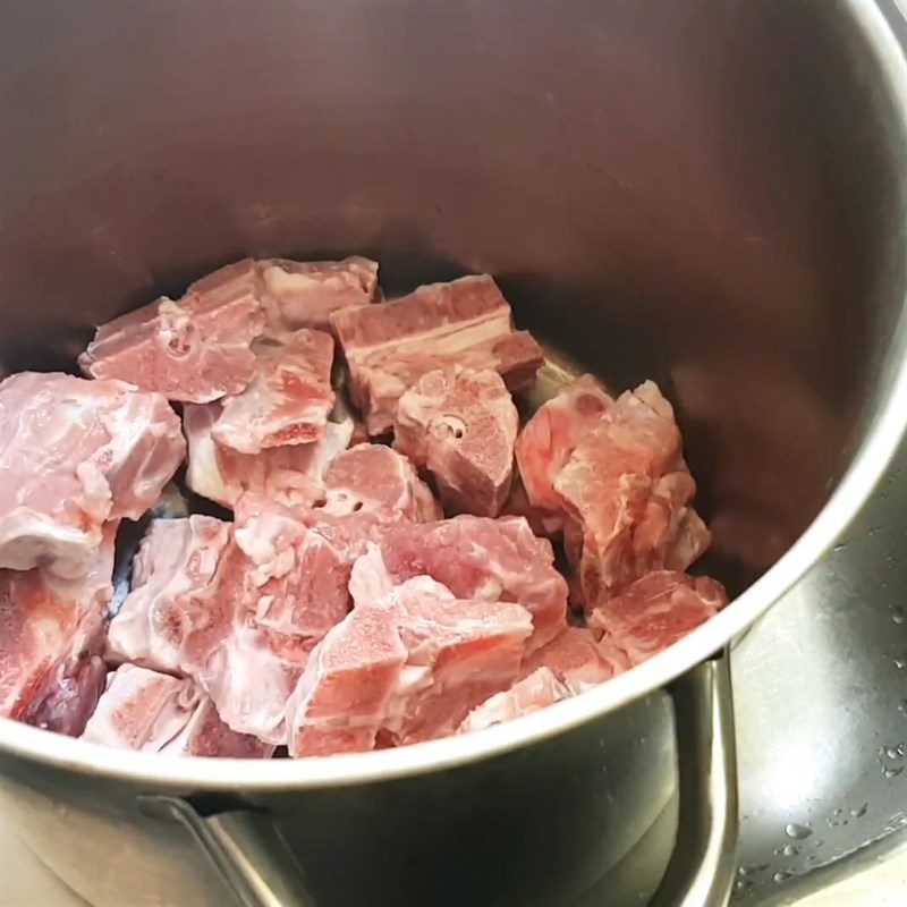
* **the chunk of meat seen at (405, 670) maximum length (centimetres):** 6.8
